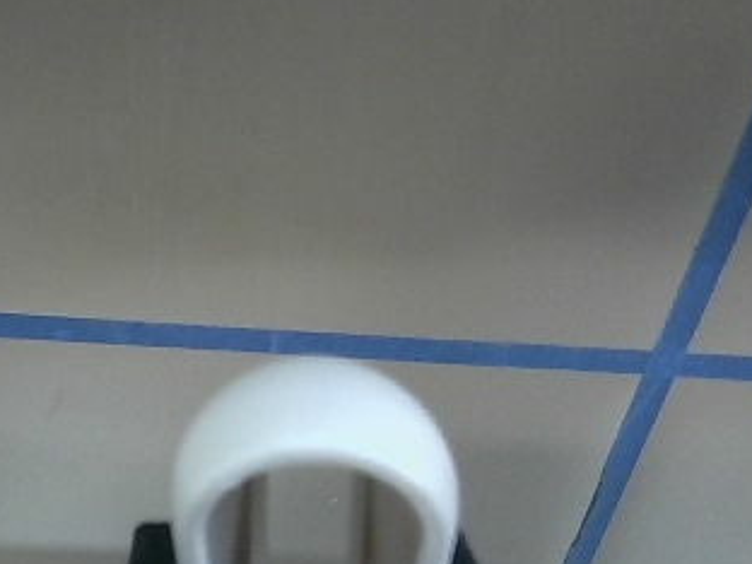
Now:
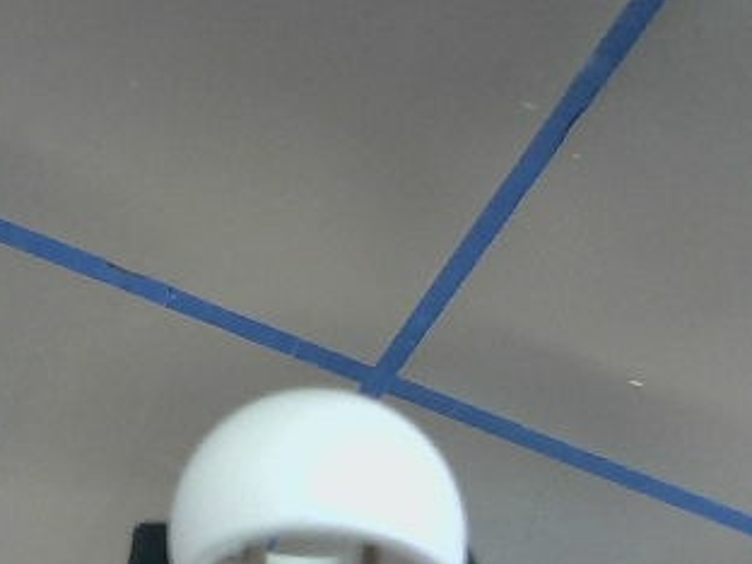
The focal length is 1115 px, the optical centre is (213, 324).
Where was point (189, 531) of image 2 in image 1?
moved
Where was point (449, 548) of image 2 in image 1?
moved
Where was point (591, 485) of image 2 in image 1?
out of view
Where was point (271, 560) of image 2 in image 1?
moved
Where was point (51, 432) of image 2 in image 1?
out of view
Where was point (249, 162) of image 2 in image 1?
out of view
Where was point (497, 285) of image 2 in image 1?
out of view
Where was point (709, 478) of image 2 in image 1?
out of view
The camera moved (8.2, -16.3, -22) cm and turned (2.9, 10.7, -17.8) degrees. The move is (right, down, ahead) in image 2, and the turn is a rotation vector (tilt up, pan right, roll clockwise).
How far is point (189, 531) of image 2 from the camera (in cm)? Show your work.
Match in image 1: it moved, so can't triangulate
Depth ≈ 12.9 cm
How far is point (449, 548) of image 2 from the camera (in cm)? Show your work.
Match in image 1: it moved, so can't triangulate
Depth ≈ 12.5 cm
